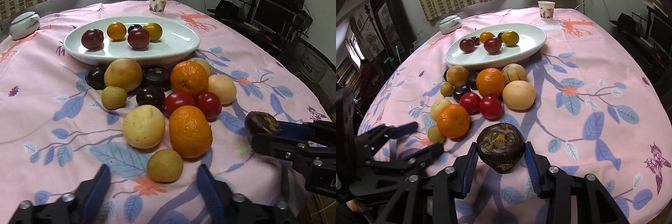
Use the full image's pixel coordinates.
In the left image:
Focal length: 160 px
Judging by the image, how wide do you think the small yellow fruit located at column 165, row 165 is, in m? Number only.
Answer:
0.03
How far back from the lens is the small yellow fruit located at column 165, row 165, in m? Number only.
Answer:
0.12
